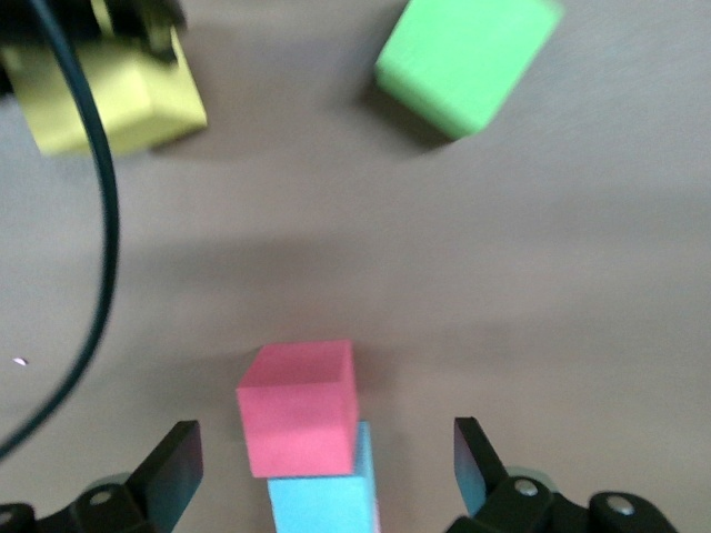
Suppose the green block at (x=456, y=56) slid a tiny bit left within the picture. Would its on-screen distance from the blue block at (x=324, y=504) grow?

no

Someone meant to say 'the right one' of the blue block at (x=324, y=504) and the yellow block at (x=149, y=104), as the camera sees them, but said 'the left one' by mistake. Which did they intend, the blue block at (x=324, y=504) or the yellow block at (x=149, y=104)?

the blue block

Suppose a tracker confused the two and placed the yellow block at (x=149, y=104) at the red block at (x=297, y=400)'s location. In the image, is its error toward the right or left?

right

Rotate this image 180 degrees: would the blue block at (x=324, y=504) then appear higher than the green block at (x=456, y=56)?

yes

